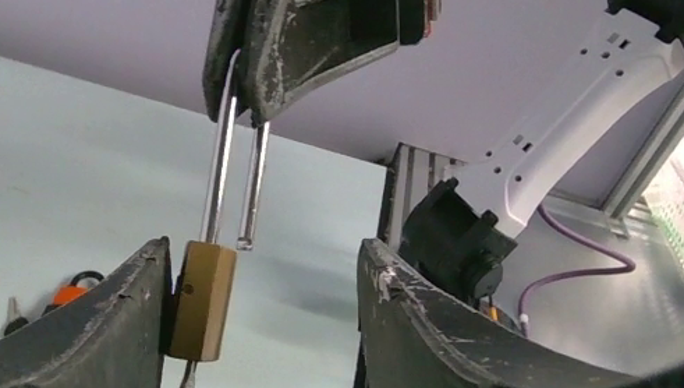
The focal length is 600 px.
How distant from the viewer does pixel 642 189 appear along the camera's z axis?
827 mm

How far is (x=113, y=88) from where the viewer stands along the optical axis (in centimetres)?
87.3

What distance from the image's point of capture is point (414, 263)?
56.3 centimetres

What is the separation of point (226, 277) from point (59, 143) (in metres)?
0.64

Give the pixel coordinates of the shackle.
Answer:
(216, 176)

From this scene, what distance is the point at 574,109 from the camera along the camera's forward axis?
0.50 metres

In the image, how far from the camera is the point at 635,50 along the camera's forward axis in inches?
18.75

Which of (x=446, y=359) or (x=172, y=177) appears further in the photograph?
(x=172, y=177)

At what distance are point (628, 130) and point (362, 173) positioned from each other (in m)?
0.34

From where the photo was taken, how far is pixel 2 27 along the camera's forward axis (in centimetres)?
83.9

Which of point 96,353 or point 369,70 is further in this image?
point 369,70

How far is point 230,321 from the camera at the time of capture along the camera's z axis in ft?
1.82

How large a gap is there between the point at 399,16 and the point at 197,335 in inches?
4.93

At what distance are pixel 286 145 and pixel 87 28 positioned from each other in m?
0.34

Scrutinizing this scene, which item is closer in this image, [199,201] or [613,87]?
[613,87]

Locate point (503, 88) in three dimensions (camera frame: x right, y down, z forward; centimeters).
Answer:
(20.6, -13.8, 80.6)

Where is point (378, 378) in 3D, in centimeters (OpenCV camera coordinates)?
(0.6, 3.6, 11.9)

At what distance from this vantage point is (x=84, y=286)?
20.99 inches
